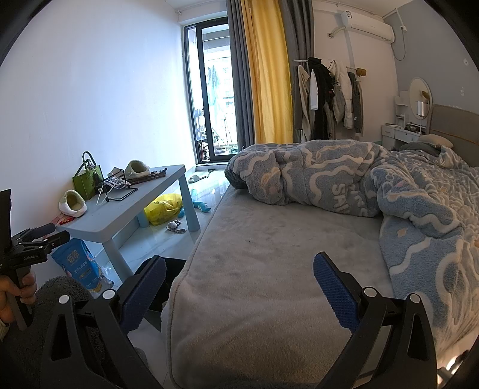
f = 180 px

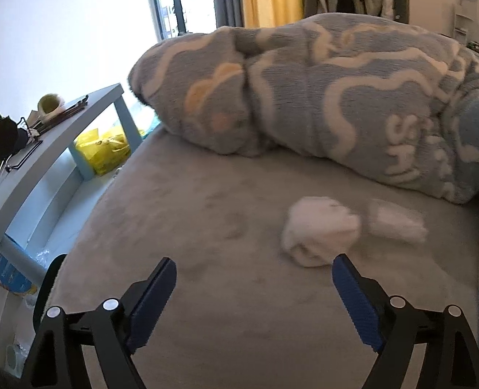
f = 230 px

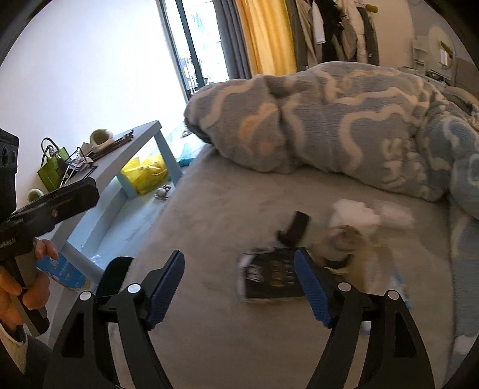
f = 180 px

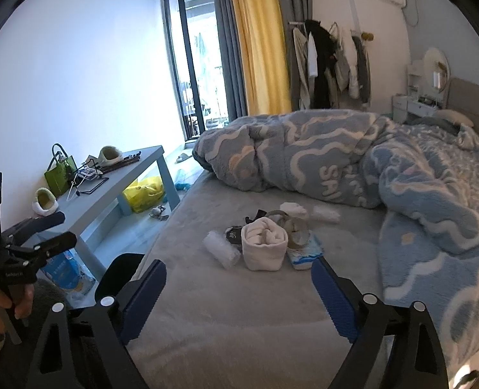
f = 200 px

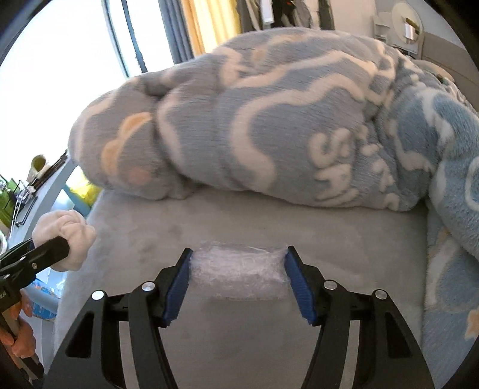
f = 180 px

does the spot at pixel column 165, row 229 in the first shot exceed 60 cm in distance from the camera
yep
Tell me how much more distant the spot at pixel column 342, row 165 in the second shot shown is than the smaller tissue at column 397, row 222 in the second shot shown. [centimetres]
9.0
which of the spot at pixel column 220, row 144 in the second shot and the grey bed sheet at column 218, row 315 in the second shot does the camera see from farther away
spot at pixel column 220, row 144 in the second shot
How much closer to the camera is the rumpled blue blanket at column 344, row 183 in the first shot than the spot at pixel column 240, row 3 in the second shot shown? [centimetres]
76.9
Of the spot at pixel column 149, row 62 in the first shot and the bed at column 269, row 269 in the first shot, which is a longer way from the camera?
spot at pixel column 149, row 62 in the first shot
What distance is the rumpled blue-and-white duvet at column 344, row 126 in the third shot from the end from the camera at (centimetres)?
21.1
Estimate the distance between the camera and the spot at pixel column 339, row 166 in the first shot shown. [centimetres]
49.0
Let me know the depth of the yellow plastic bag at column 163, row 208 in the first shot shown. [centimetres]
135.2
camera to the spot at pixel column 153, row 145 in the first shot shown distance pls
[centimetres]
156.8
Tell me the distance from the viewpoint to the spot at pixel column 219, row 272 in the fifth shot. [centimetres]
10.2
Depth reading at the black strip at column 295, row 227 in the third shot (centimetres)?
20.3
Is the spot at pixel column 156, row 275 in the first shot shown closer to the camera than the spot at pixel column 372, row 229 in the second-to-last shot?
yep
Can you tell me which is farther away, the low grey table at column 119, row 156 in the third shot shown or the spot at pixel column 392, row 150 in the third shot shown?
low grey table at column 119, row 156 in the third shot shown
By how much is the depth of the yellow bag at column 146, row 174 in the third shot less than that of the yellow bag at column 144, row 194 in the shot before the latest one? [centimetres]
18.6
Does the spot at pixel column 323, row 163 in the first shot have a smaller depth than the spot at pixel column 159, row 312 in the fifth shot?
nope
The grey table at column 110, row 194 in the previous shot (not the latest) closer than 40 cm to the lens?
nope
